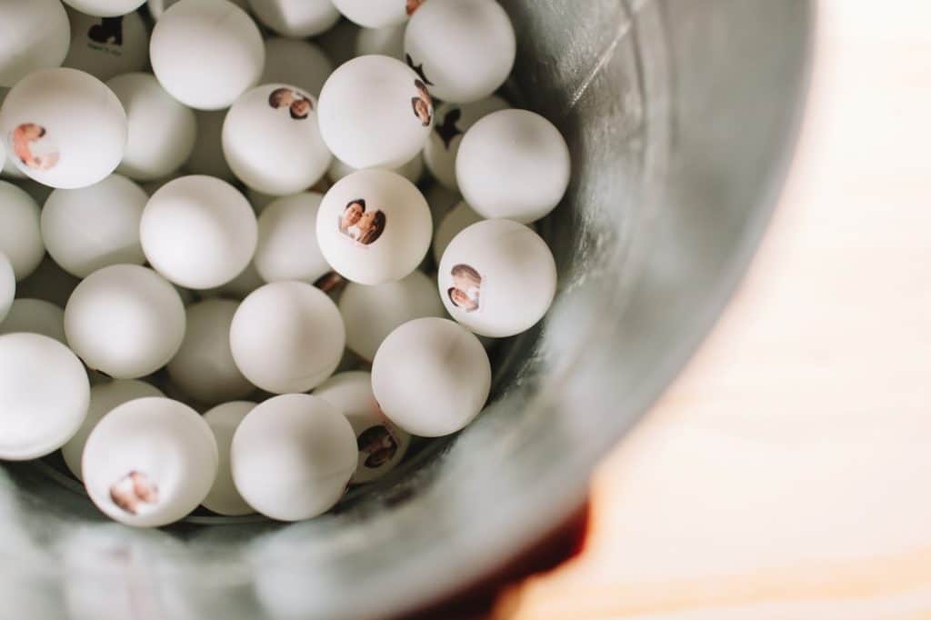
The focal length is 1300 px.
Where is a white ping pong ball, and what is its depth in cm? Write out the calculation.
Pixel: (150, 462)
Edge pixels: (87, 492), (212, 432)
Size in the image = √((212 − 87)² + (492 − 432)²) = 139 px
True size ≈ 4.0 cm
Depth = focal length × true size ÷ size in the image = 1300 × 4.0 ÷ 139 = 37.4 cm
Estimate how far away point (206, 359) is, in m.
0.44
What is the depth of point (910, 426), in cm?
47.2
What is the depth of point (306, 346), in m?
0.41
